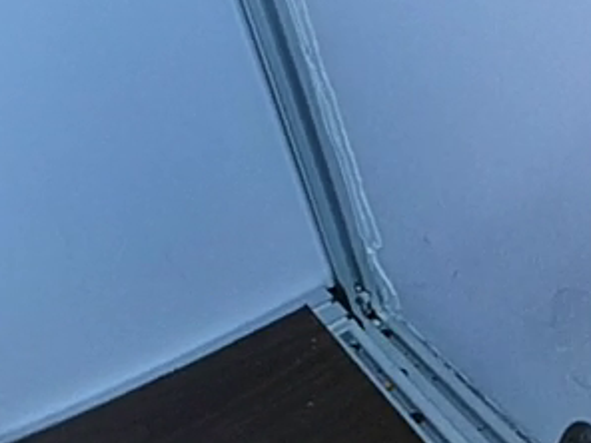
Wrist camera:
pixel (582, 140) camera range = 275 millimetres
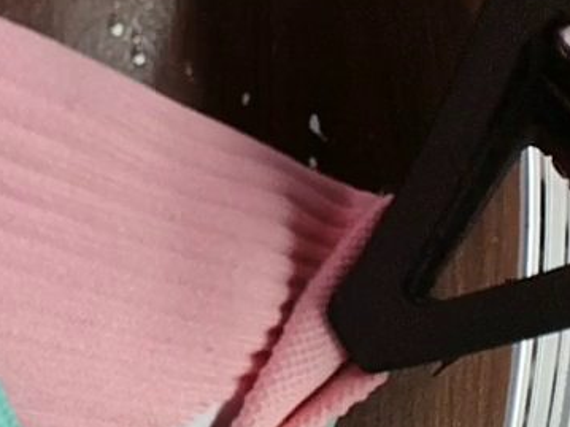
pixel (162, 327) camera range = 79 millimetres
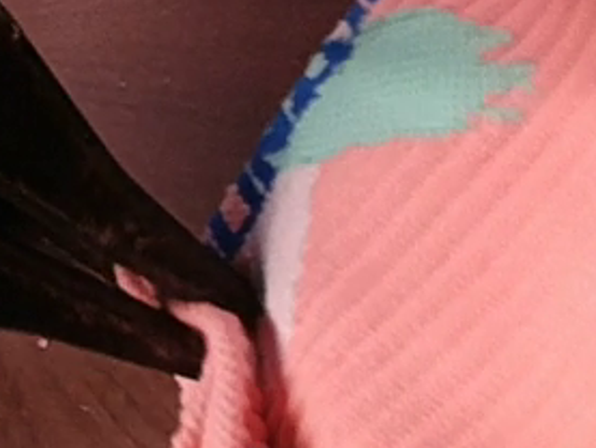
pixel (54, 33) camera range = 239 millimetres
